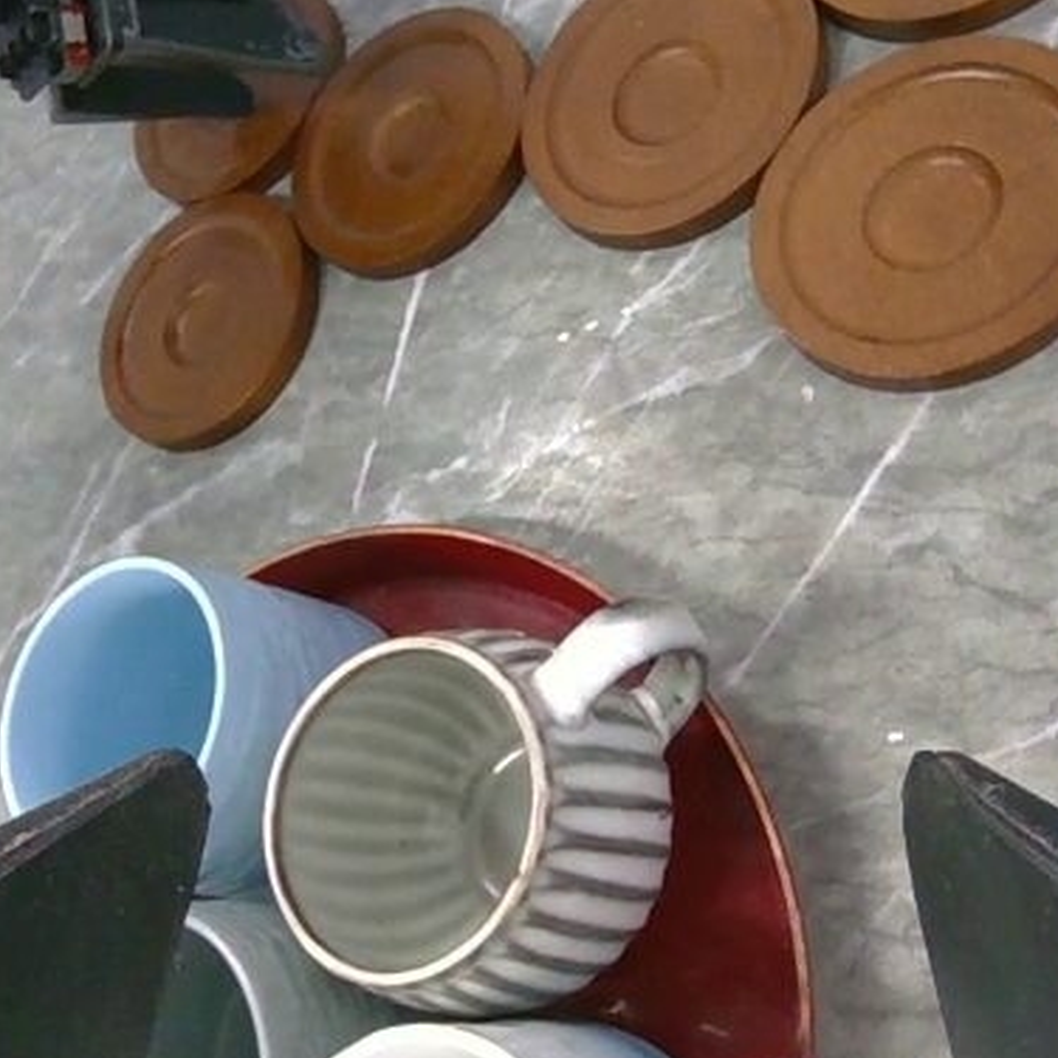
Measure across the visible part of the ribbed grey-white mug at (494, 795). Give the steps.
Actual size ≈ 10.4 cm
Edges: (280, 750), (669, 832)
Size in pixels = √((669 - 280)² + (832 - 750)²) = 398 px
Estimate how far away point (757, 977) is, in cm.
32.8
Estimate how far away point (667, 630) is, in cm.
29.3
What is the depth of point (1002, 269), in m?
0.341
